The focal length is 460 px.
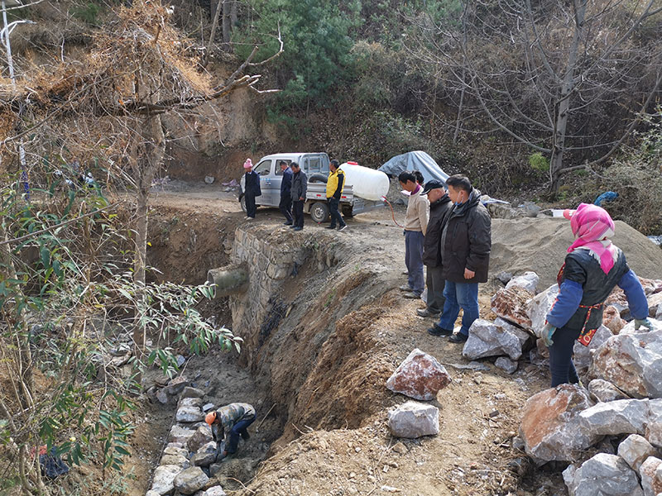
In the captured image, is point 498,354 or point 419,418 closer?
point 419,418

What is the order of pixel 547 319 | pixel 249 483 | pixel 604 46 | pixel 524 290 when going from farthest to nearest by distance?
1. pixel 604 46
2. pixel 524 290
3. pixel 249 483
4. pixel 547 319

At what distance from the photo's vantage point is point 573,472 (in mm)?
3064

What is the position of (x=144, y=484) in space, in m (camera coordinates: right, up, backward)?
(-2.73, -3.46, -6.77)

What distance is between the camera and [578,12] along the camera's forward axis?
11.2 metres

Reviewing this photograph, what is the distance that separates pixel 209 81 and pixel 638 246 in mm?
7426

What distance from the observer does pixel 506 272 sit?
693 centimetres

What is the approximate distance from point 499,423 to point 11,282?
390 centimetres

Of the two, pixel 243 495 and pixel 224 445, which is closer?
pixel 243 495

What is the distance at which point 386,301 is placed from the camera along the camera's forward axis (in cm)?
667

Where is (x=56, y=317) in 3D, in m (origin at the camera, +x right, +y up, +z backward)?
(-2.31, -0.58, -3.90)

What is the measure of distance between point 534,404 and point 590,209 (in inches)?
61.7

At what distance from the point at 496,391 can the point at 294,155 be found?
933 centimetres

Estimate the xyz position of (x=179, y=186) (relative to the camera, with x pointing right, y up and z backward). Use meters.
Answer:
(-6.53, 2.65, -19.89)

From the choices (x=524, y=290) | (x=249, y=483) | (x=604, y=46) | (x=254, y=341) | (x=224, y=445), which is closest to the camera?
(x=249, y=483)

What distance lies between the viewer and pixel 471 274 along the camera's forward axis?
4.91 meters

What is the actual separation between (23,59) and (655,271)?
1013 cm

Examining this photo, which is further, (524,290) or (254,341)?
(254,341)

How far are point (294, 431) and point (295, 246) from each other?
5.03 m

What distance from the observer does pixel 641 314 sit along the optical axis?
141 inches

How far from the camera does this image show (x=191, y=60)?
7441 mm

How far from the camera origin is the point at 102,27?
7.30 metres

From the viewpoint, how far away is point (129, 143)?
6.45 meters
